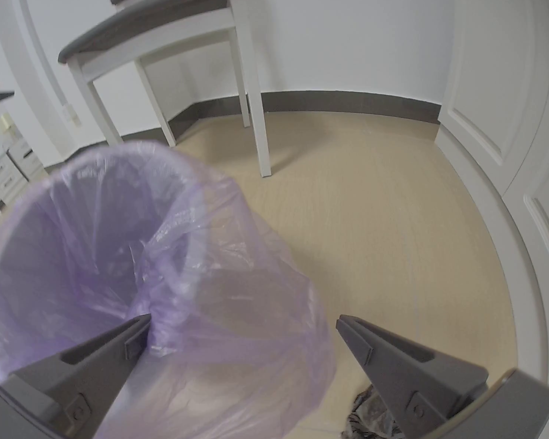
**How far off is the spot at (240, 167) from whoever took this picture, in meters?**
about 0.552 meters

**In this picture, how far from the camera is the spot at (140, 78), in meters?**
about 0.510 meters

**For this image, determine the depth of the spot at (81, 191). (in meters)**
about 0.140 meters

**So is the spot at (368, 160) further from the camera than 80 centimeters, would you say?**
no

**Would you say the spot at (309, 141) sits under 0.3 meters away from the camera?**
no

